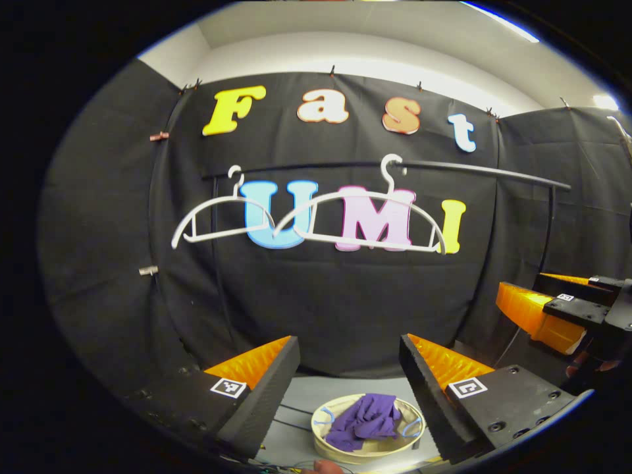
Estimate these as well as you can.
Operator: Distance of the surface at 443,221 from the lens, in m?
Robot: ~0.907 m
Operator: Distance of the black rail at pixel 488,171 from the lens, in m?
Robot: ~0.266 m
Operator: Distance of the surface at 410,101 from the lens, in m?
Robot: ~0.826 m
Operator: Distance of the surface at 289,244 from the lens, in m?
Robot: ~0.906 m
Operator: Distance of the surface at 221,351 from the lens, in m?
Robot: ~0.969 m
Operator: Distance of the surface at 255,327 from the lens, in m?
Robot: ~0.957 m
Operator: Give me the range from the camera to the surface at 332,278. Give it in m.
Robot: ~0.916 m
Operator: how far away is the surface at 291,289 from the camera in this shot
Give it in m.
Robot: ~0.925 m
